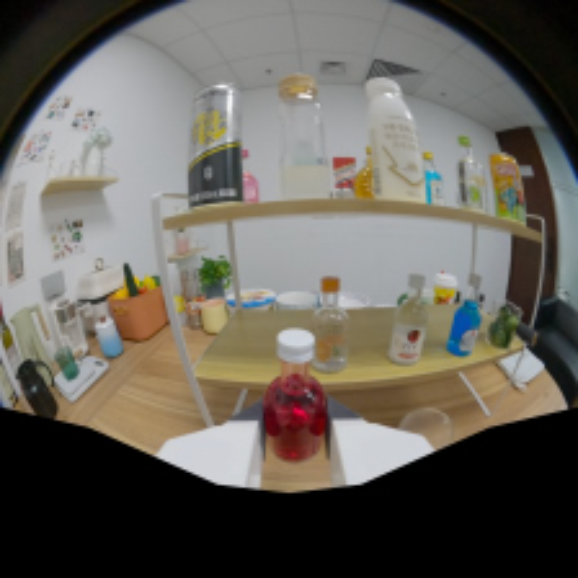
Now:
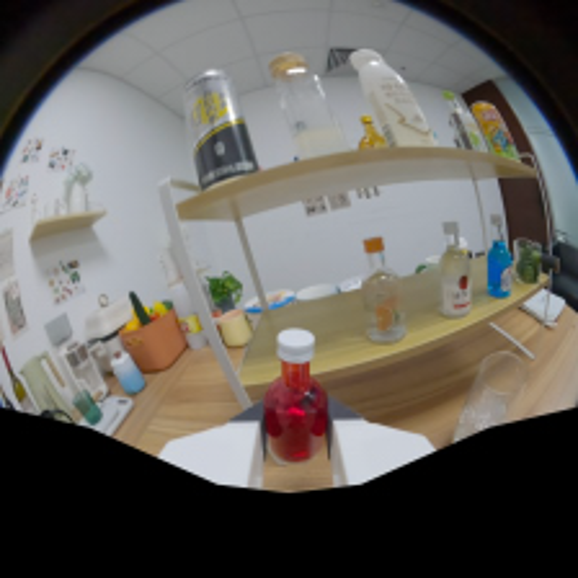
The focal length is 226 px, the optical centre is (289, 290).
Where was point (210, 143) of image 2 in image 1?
[201, 165]
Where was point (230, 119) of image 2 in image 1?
[225, 143]
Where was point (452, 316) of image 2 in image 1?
[397, 362]
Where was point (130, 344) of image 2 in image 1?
[116, 311]
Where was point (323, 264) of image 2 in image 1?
[319, 268]
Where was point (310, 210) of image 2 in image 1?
hidden
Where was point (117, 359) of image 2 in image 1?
[101, 323]
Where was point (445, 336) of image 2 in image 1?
[381, 380]
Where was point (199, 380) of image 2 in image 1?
[172, 358]
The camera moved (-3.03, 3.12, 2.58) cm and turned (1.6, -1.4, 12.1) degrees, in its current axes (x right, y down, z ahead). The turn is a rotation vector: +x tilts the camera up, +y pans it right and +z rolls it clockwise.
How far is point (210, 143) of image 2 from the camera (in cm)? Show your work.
In image 1: (201, 165)
Lens distortion: too large to triangulate
Depth by eye ≈ 14.5 cm
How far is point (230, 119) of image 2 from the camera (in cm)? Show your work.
In image 1: (225, 143)
Lens distortion: too large to triangulate
Depth by eye ≈ 14.5 cm
